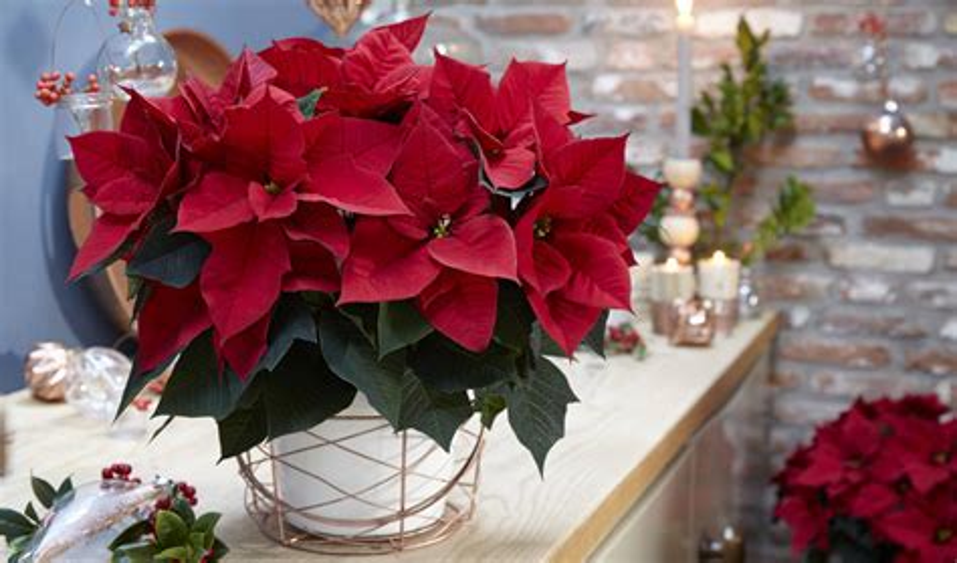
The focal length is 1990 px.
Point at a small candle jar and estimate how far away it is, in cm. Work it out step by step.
Location: (719, 289)
Edge pixels: (715, 253), (725, 333)
Size in pixels = √((725 - 715)² + (333 - 253)²) = 81 px
Physical size ≈ 10.0 cm
Depth = focal length · physical size / size in pixels = 1990 · 10.0 / 81 = 245.7 cm
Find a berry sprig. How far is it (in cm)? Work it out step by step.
Location: (61, 85)
Edge pixels: (35, 91), (97, 81)
Size in pixels = √((97 - 35)² + (91 - 81)²) = 63 px
Physical size ≈ 5.8 cm
Depth = focal length · physical size / size in pixels = 1990 · 5.8 / 63 = 183.2 cm
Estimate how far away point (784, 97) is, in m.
2.62
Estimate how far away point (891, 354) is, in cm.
264.7
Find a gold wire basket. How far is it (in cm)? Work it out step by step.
Location: (362, 487)
Edge pixels: (247, 491), (477, 483)
Size in pixels = √((477 - 247)² + (491 - 483)²) = 230 px
Physical size ≈ 17.5 cm
Depth = focal length · physical size / size in pixels = 1990 · 17.5 / 230 = 151.4 cm
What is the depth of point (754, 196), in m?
2.69
